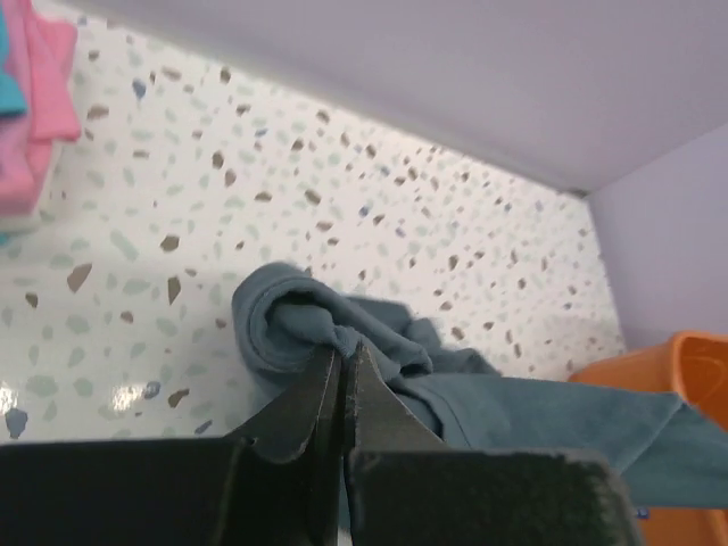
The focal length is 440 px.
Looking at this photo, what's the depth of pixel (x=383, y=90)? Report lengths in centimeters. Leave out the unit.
61.9
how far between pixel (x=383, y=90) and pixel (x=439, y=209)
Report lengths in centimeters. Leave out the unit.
18.4
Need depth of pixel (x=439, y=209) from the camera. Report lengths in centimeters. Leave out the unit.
63.7
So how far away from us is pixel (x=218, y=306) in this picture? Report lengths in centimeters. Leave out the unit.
42.0
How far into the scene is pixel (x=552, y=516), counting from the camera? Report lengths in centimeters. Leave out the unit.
3.0
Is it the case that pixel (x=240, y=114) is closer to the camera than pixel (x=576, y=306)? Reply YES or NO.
YES
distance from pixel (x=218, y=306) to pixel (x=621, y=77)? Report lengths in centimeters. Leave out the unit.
62.7
